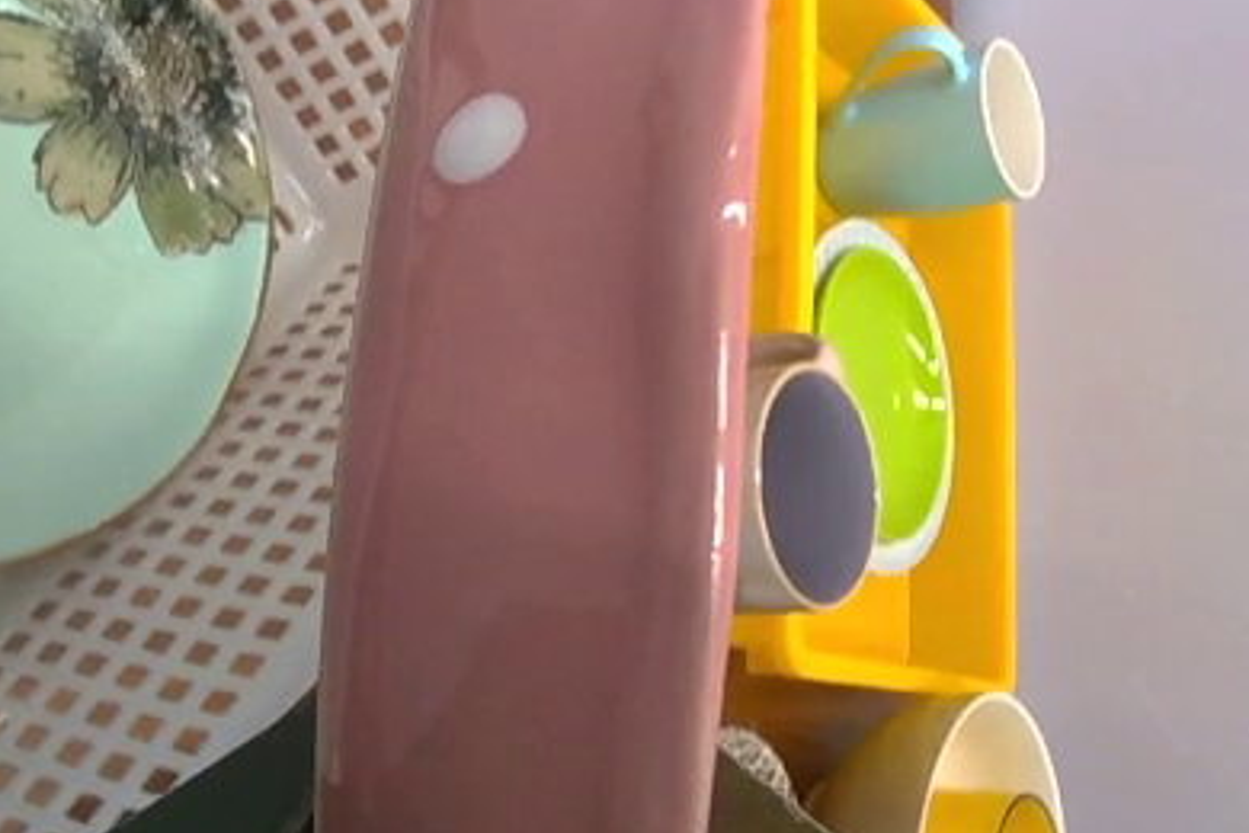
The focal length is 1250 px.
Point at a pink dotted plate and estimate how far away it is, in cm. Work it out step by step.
Position in the image: (533, 530)
Edge pixels: (348, 398), (737, 437)
Size in pixels = √((737 - 348)² + (437 - 398)²) = 391 px
Actual size ≈ 2.2 cm
Distance from the camera = focal length · actual size / size in pixels = 1250 · 2.2 / 391 = 7.0 cm
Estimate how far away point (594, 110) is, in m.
0.070
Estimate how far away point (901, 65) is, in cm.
64.9
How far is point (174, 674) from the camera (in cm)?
28.1
